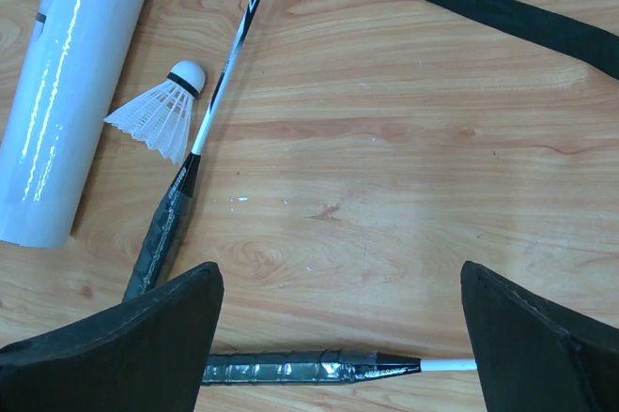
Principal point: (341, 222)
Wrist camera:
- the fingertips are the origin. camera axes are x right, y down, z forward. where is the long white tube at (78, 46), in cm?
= [-20.0, -15.6, 16.3]
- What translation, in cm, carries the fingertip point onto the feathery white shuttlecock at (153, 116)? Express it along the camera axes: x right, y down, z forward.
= [-13.3, -9.7, 14.7]
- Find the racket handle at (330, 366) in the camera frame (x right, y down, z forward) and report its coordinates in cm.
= [-0.8, 9.8, 27.5]
